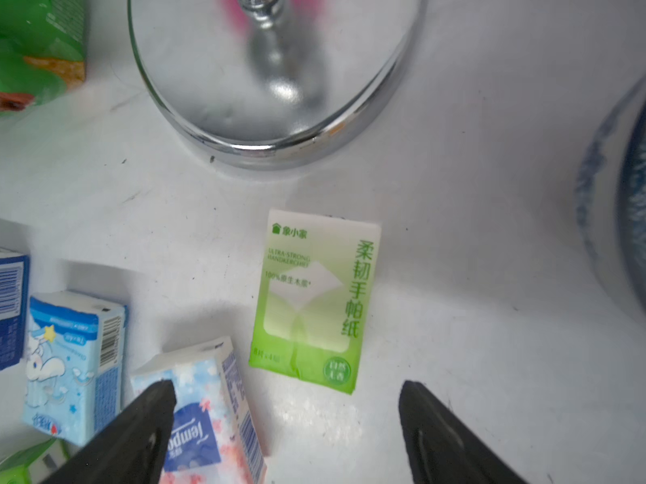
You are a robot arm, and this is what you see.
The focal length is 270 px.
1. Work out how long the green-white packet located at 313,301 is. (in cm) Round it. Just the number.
7
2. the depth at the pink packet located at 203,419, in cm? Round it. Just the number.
14
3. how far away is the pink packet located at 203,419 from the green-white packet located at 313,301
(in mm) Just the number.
82
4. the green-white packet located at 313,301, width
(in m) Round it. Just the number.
0.05
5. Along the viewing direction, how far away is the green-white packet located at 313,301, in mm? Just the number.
123
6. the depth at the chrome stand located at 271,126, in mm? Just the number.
133
